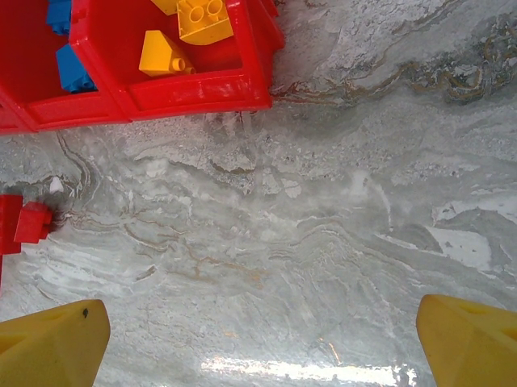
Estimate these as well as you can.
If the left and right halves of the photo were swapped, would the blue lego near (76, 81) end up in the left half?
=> no
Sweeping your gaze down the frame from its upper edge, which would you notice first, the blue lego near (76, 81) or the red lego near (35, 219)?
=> the blue lego
